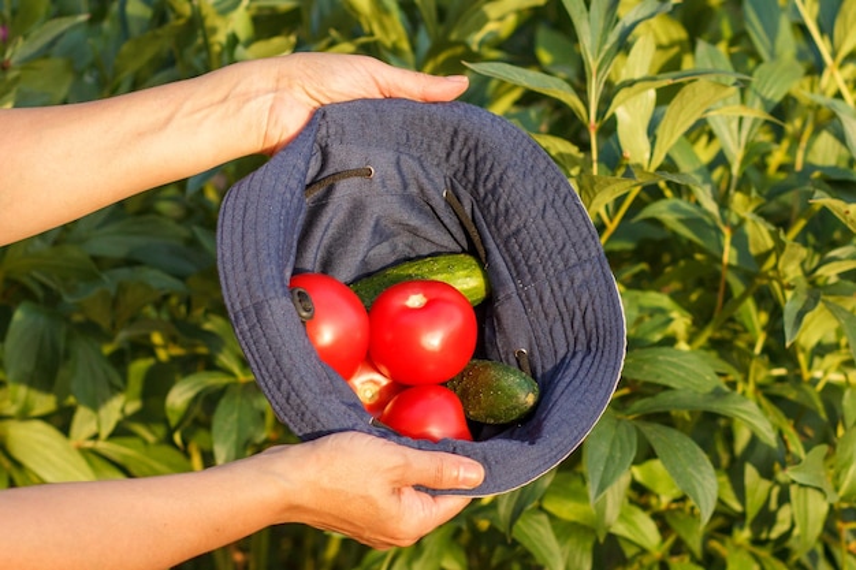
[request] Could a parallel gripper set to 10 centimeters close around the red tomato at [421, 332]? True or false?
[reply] True.
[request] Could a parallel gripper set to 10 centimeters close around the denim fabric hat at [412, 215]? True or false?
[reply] False.
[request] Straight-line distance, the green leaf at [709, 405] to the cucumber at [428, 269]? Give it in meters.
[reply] 0.215 meters.
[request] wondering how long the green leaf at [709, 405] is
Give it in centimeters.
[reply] 9.3 centimeters.
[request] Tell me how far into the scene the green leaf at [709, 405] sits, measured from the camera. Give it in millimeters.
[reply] 1376 millimeters.
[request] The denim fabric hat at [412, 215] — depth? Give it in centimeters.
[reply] 136.8 centimeters.
